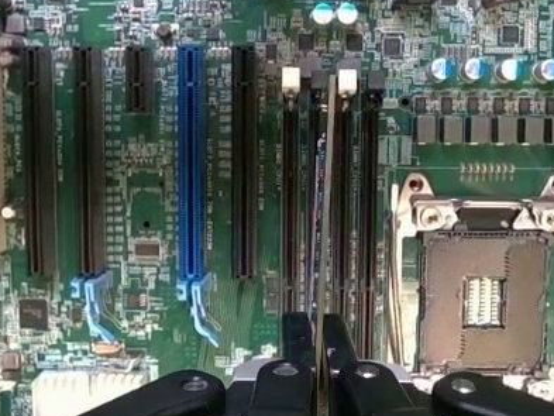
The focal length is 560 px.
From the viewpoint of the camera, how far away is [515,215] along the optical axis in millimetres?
220

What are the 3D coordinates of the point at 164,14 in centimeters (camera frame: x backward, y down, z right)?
(-21.3, -7.6, -4.5)

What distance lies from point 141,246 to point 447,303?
0.12m

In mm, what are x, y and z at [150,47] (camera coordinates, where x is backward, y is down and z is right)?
(-214, -63, -50)

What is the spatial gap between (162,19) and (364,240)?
0.12m

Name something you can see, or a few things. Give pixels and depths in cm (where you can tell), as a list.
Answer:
- processor socket [482,292]: 22.5 cm
- ram [316,243]

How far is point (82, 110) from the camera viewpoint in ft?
0.69

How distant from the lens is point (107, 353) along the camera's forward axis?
0.757 feet

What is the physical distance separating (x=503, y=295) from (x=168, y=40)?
0.550ft

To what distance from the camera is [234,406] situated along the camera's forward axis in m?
0.11

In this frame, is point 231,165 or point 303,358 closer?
point 303,358

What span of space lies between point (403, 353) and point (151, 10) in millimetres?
169

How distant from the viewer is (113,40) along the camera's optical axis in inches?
8.46

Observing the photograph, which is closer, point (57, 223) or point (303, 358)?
point (303, 358)

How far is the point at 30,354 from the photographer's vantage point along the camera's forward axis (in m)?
0.23

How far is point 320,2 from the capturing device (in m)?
0.21

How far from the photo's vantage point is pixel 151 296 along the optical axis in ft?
0.75
